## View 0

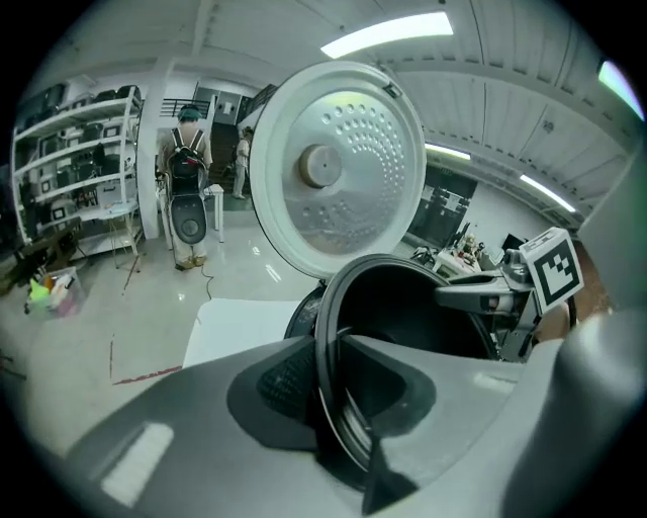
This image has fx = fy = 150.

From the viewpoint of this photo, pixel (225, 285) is 1.34 m away.
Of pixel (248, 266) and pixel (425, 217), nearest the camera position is pixel (248, 266).
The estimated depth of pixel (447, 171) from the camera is 3.18 m.
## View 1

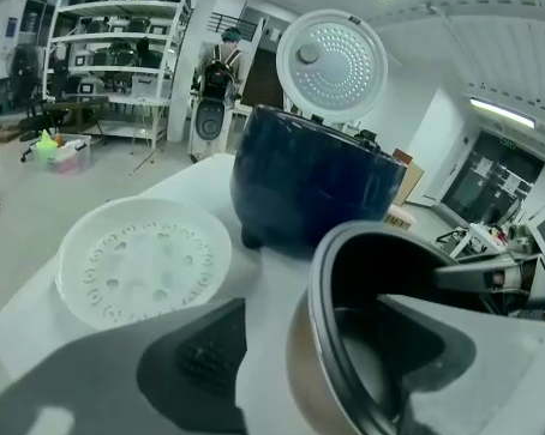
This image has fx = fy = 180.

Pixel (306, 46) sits 0.29 m from the camera.
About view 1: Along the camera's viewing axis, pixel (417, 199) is 3.21 m out.
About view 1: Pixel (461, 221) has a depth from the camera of 2.76 m.
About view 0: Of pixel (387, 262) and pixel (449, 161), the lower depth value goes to pixel (387, 262).
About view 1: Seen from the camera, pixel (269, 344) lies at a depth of 0.19 m.
